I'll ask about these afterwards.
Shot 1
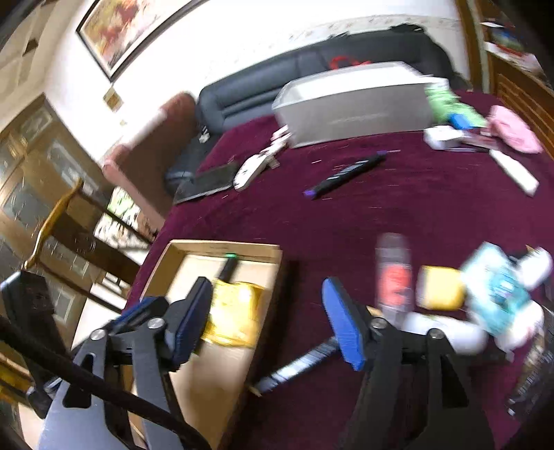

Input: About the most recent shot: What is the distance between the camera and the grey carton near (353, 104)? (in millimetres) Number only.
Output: 295
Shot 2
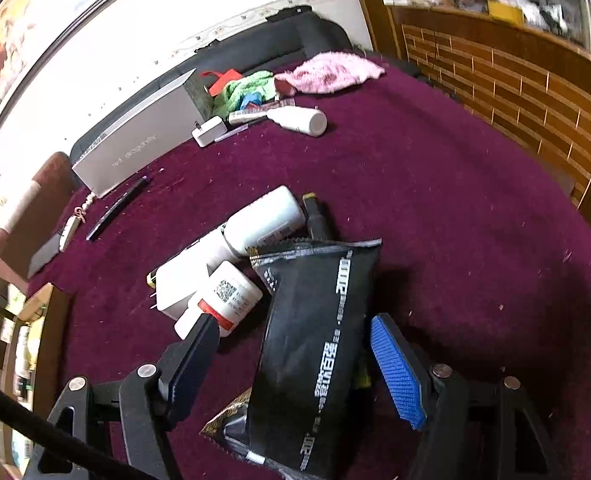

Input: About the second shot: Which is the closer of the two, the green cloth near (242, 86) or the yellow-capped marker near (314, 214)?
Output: yellow-capped marker
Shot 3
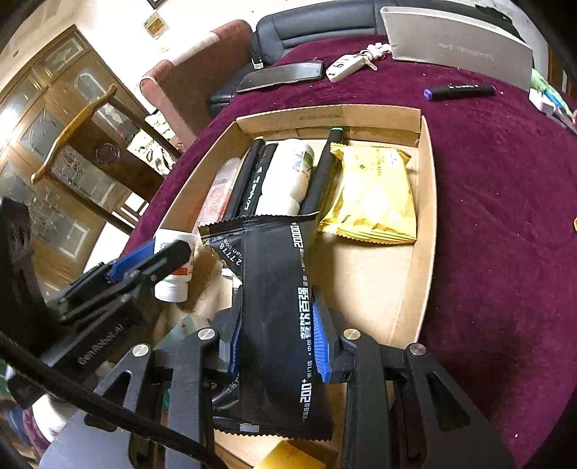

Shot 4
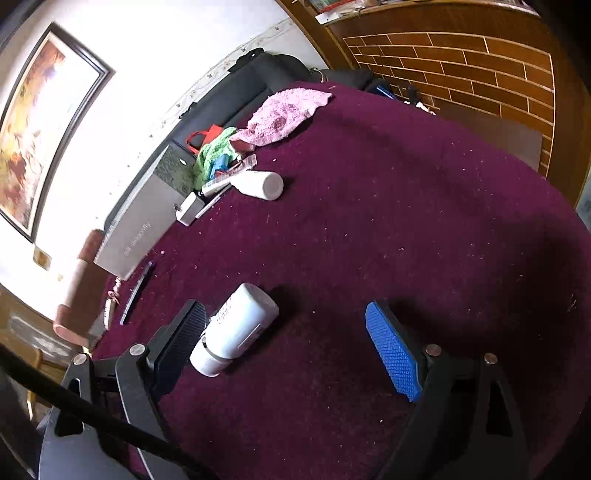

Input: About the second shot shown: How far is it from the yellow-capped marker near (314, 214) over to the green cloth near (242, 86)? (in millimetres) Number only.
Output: 392
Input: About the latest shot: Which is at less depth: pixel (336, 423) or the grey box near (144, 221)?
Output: pixel (336, 423)
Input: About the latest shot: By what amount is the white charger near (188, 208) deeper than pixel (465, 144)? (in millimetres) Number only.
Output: 213
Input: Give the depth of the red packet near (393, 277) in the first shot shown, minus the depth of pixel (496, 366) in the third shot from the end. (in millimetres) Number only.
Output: 82
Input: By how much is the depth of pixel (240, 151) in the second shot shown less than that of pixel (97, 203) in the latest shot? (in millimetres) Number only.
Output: 1059
